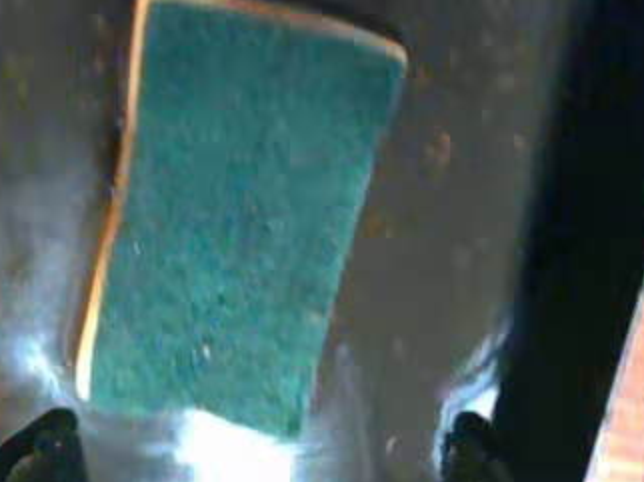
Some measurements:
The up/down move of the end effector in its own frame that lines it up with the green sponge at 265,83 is 4.0 cm up.
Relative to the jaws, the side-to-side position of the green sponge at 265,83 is 0.1 cm right.
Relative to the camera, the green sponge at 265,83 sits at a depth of 12.4 cm.
